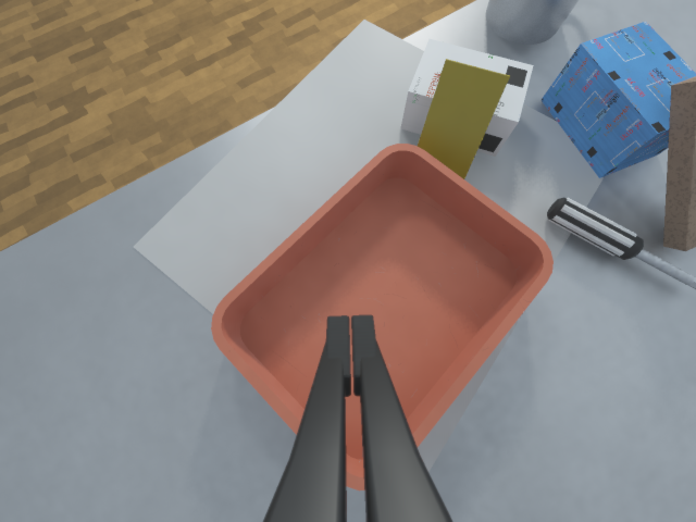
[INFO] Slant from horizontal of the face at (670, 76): 0 degrees
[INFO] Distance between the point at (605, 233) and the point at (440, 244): 5.6 inches
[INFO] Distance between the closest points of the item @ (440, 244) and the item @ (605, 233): 1.9 inches
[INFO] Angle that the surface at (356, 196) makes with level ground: 90 degrees
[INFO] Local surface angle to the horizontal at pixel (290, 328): 0 degrees
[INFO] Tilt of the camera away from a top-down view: 18 degrees
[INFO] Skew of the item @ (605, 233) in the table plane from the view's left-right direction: 35 degrees
